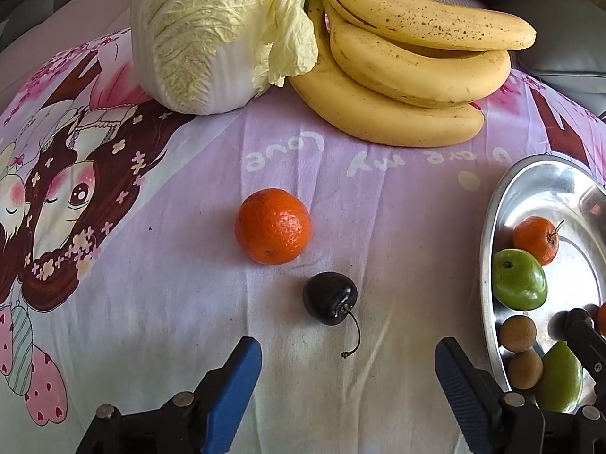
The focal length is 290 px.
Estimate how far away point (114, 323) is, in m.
0.13
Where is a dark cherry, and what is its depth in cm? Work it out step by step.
Pixel: (329, 297)
Endpoints: (322, 323), (357, 297)
Size in the image = sqrt((357 - 322)^2 + (323 - 297)^2) = 44 px
True size ≈ 2.2 cm
Distance from the camera = focal length * true size / size in the image = 290 * 2.2 / 44 = 14.5 cm
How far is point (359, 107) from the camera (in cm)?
16.6
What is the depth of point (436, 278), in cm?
16.9
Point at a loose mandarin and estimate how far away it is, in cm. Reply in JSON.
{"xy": [272, 226], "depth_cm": 13.0}
